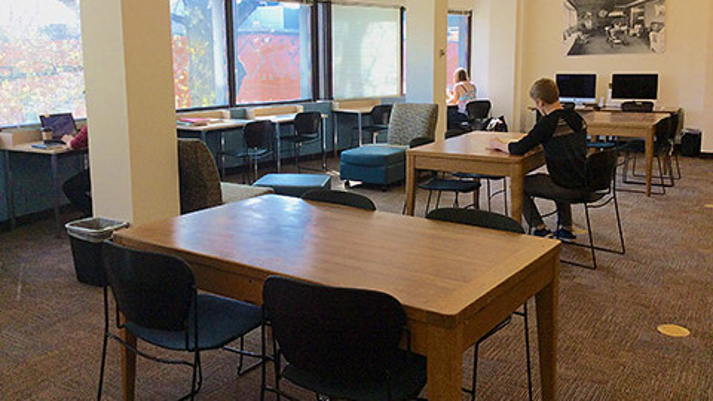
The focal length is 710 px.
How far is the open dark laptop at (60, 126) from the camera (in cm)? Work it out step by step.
Opposite edges: (40, 126), (77, 126)
Actual size ≈ 31.9 cm
Apparent size = 77 - 40 = 37 px
Depth = focal length × actual size / apparent size = 710 × 31.9 / 37 = 612.1 cm
